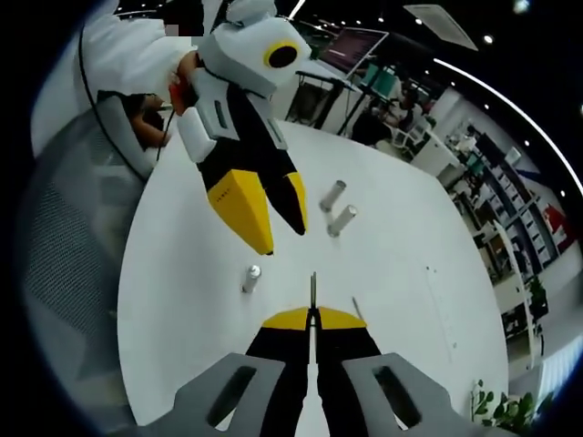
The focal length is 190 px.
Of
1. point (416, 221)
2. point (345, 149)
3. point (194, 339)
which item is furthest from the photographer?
point (345, 149)

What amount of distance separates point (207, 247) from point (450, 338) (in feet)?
1.729

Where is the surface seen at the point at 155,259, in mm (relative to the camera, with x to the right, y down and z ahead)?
(-191, 48, 193)

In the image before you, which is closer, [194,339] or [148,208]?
[194,339]

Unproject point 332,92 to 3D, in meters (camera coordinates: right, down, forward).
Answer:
(0.128, -0.566, 0.696)

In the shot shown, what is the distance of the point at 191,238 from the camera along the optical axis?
0.759ft

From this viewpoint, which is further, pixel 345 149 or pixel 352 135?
pixel 352 135

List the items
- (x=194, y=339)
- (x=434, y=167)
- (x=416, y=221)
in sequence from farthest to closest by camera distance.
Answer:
1. (x=434, y=167)
2. (x=416, y=221)
3. (x=194, y=339)

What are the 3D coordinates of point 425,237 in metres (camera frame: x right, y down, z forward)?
(0.341, 0.040, 0.463)

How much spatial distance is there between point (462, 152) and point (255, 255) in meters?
4.874

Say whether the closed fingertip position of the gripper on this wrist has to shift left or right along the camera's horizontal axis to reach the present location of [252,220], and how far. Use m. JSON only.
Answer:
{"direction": "left", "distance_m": 0.031}

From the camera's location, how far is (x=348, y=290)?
0.279 meters

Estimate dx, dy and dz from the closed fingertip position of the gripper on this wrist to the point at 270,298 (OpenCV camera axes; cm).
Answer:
(-4.6, 3.4, 10.4)

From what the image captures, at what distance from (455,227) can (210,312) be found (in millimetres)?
856

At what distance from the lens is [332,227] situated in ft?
1.071

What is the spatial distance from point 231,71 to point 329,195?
0.267 m

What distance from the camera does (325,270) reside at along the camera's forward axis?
0.936ft

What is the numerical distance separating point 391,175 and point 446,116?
535.5 cm

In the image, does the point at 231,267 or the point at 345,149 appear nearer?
the point at 231,267

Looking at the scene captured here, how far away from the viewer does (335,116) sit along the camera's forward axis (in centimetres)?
186.3

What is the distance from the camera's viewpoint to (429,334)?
0.279m

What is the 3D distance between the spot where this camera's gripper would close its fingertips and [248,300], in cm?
12.1

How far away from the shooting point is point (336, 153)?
0.520m

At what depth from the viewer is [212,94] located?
0.093 metres

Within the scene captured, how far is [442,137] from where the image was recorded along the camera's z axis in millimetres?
3813

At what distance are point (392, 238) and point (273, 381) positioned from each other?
1.340 feet

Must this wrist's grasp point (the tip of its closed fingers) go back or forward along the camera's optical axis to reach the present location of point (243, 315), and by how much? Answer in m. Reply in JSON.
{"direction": "forward", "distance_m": 0.079}
